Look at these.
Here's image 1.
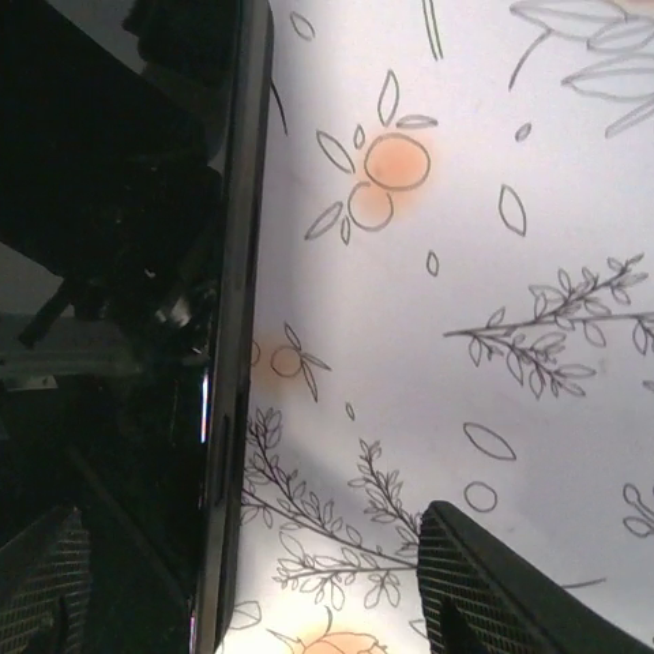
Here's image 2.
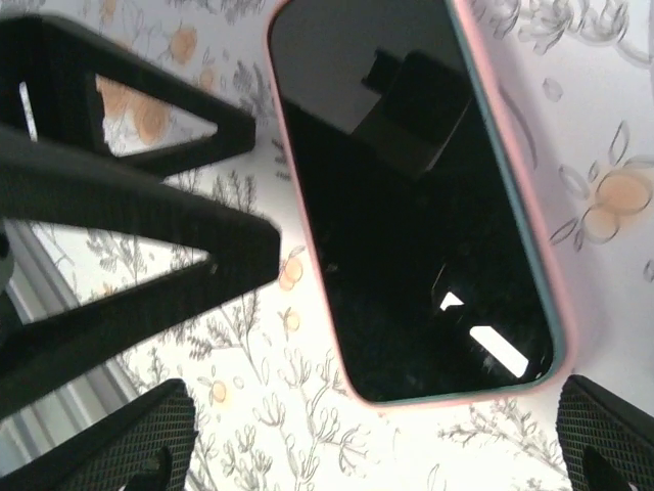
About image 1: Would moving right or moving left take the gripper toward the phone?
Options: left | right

left

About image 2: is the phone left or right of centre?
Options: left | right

right

